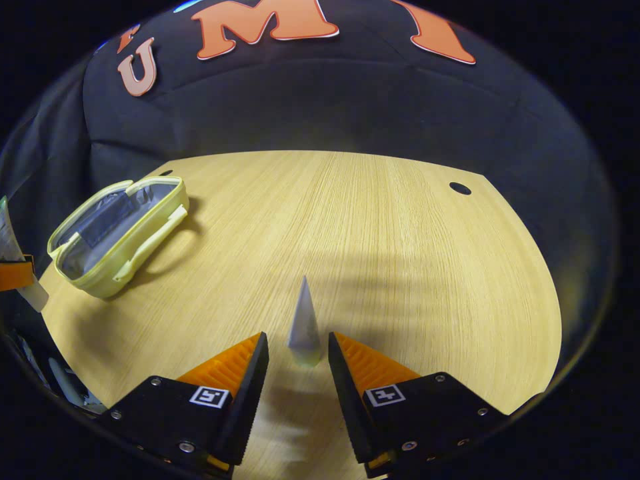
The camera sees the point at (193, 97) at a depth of 41.8 centimeters.
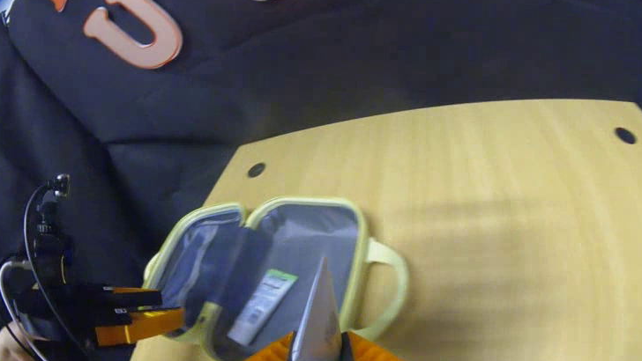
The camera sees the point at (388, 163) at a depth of 53.8 centimeters.
